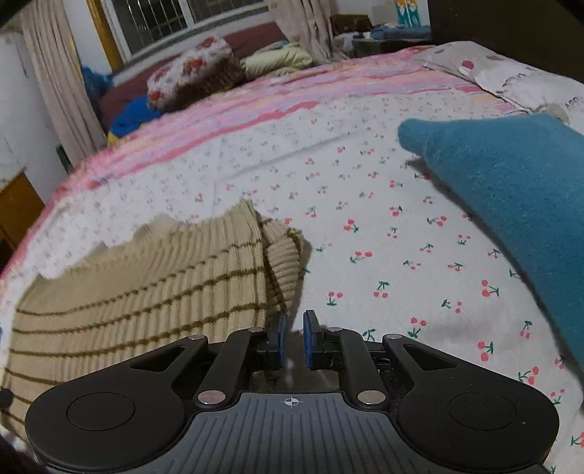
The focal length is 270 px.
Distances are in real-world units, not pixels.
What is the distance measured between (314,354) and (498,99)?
27.58 inches

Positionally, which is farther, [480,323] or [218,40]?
[218,40]

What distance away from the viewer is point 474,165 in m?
0.173

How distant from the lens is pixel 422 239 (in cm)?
20.5

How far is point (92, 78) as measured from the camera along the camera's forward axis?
1.432 meters

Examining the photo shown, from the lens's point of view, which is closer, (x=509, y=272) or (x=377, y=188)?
(x=509, y=272)

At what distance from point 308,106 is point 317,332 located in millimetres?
537

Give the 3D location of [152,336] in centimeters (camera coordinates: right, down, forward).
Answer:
(-10.0, 6.0, 17.0)

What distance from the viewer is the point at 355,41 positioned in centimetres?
131.4

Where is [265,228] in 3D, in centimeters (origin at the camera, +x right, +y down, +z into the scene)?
(-2.4, -2.1, 23.4)

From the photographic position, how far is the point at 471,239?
19.0cm

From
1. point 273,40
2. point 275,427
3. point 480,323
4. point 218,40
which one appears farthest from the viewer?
point 273,40

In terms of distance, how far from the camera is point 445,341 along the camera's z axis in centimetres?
14.5

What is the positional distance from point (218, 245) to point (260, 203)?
0.101 meters

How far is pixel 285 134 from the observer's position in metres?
0.432

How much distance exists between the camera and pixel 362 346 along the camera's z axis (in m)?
0.082

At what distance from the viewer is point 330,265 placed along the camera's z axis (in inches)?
8.28

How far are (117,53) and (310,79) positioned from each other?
2.093 meters

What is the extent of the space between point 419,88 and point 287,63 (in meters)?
1.066

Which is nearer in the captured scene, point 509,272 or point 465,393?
point 465,393

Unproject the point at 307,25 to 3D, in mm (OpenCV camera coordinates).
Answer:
(99, -1597, 1420)

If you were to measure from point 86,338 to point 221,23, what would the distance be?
2.270 m

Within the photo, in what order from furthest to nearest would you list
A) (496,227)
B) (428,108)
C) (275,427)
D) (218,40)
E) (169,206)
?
(218,40) → (428,108) → (169,206) → (496,227) → (275,427)
